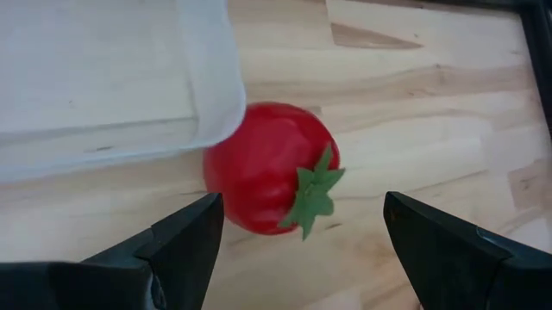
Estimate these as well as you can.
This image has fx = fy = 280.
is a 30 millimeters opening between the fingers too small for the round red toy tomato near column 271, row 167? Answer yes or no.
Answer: Yes
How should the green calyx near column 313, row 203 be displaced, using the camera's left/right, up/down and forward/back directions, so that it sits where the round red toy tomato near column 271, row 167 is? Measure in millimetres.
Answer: left 19, up 17, back 4
